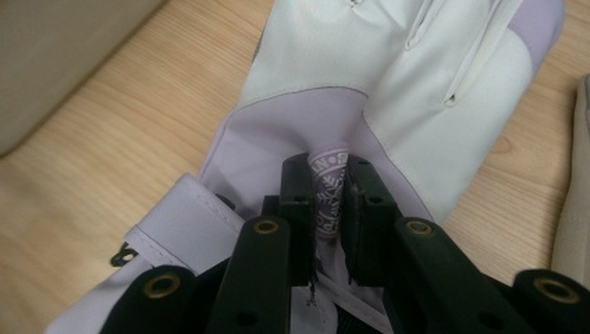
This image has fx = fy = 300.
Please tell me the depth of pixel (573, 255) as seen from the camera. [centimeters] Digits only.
15.2
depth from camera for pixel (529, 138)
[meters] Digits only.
0.179
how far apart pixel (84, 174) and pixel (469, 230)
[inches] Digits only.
9.1
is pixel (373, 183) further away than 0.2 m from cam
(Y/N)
N
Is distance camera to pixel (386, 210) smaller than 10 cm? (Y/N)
Y
